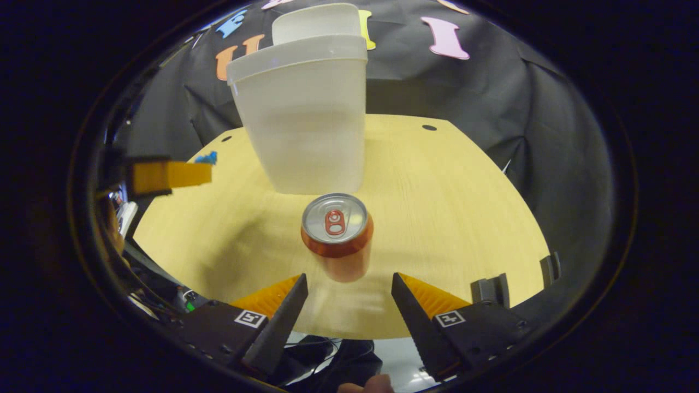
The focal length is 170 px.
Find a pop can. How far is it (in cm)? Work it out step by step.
Pixel: (336, 220)
Edges: (301, 233), (371, 240)
Apparent size = √((371 − 301)² + (240 − 233)²) = 70 px
Physical size ≈ 6.2 cm
Depth = focal length × physical size / apparent size = 170 × 6.2 / 70 = 15.1 cm
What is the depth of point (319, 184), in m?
0.305
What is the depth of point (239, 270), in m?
0.216
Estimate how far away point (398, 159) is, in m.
0.391
